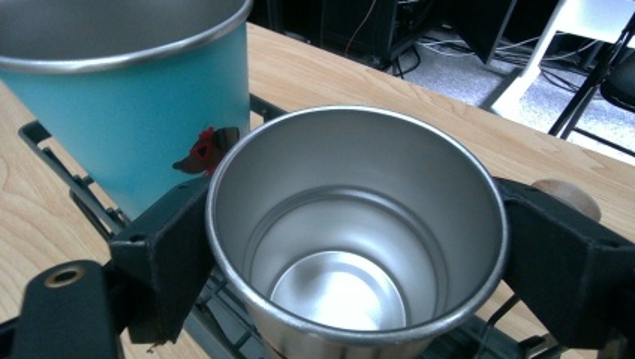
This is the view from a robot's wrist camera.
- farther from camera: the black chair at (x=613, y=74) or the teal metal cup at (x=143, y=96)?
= black chair
